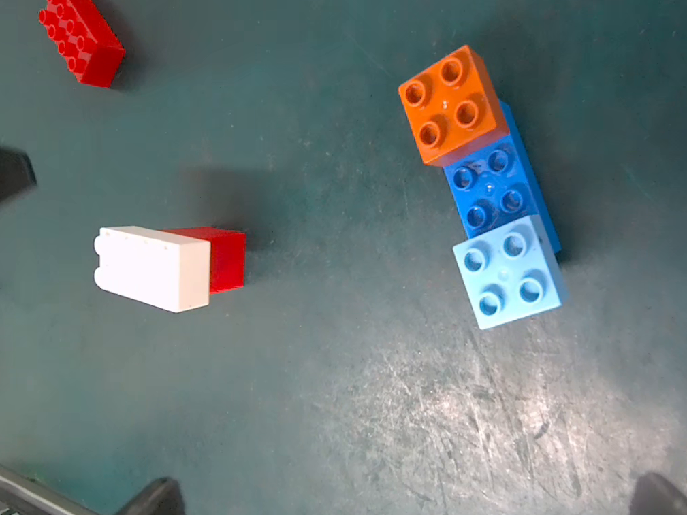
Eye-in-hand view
> Of the left or right border of the picture, which does the orange brick seen at (450, 105) sit away from?
Left.
> If paper is unrolled rightward across the image from beyond both, which of the long red brick seen at (81, 37) or the light-blue brick seen at (507, 273) vanishes under it first?
The long red brick.
> Should a planner that only sees the left half of the picture be able to grasp the orange brick seen at (450, 105)?
No.
> To switch this shot from landscape to portrait, suppose you rotate it a quarter turn to the right, clockwise. Would the light-blue brick seen at (507, 273) then sit below or above the long red brick seen at (81, 37)?
Below.
